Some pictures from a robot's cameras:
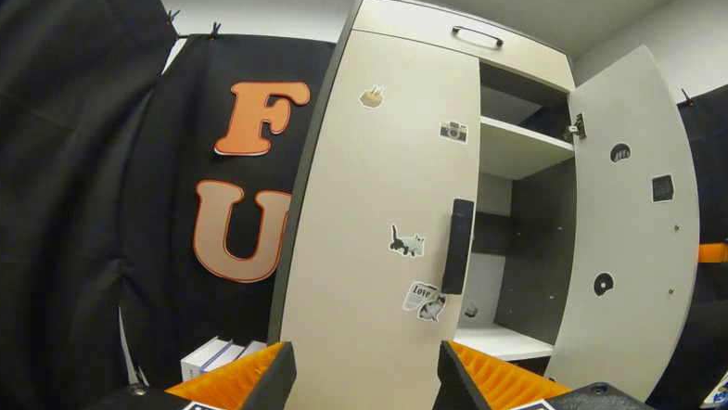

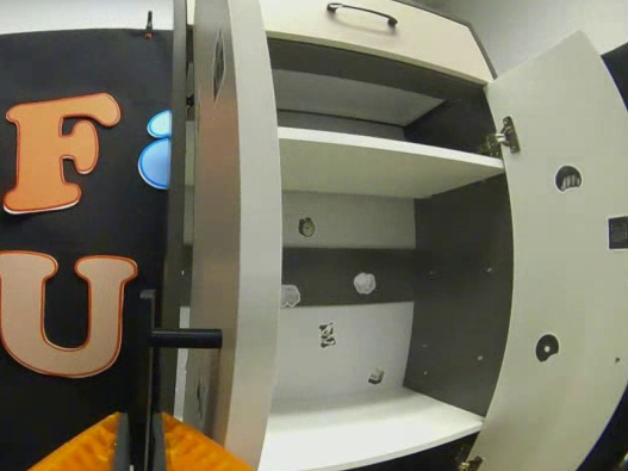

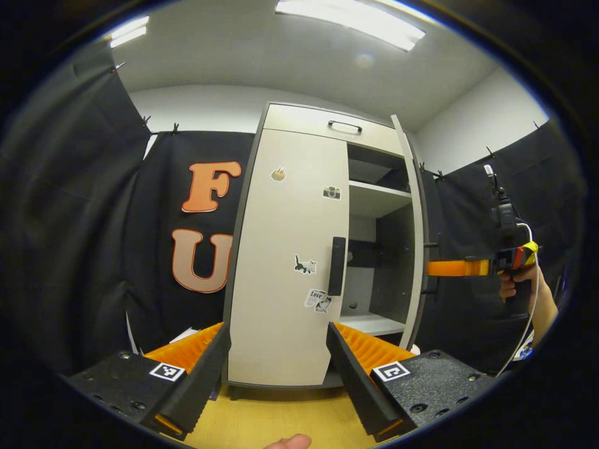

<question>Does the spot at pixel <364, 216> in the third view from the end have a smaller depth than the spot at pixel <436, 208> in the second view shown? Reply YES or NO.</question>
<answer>YES</answer>
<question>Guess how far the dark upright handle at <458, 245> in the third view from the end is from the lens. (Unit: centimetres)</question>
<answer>38.8</answer>
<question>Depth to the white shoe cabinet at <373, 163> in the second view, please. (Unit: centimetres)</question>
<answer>54.8</answer>
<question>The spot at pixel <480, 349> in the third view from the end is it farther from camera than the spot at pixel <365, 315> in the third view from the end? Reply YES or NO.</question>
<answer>YES</answer>
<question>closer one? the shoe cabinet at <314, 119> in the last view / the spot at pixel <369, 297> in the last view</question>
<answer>shoe cabinet at <314, 119> in the last view</answer>
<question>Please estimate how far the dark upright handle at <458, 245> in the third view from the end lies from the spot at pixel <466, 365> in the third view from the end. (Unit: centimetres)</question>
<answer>29.0</answer>
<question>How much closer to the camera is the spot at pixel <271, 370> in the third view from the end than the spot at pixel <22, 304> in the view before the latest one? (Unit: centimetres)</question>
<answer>49.8</answer>
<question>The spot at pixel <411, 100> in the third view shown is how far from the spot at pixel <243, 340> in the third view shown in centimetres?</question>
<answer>284.4</answer>
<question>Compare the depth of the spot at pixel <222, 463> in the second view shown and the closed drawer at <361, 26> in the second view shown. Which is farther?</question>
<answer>closed drawer at <361, 26> in the second view shown</answer>
